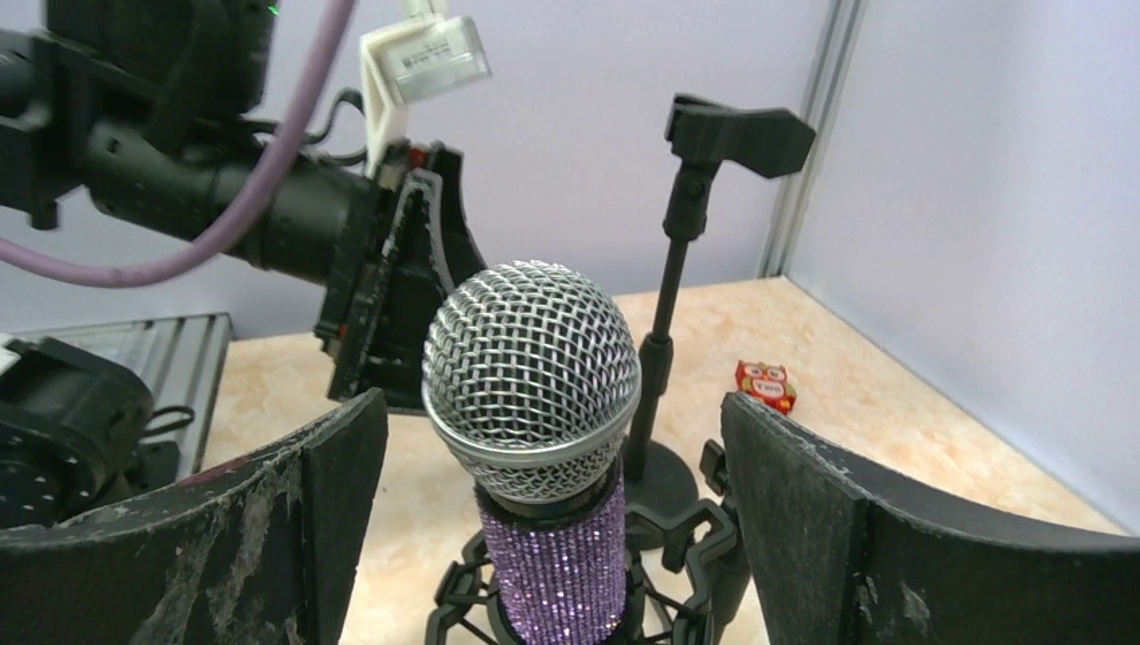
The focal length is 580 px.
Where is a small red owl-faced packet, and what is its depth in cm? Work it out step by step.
Location: (761, 379)
Opposite edges: (737, 366), (797, 397)
Apparent size = sqrt((797 - 737)^2 + (397 - 366)^2) = 68 px
True size ≈ 6.5 cm
Distance = focal length * true size / apparent size = 580 * 6.5 / 68 = 55.4 cm
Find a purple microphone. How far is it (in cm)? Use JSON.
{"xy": [533, 368], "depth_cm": 12.4}
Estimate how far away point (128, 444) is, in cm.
34.1
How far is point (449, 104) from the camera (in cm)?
60.8
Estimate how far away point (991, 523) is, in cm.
7.2
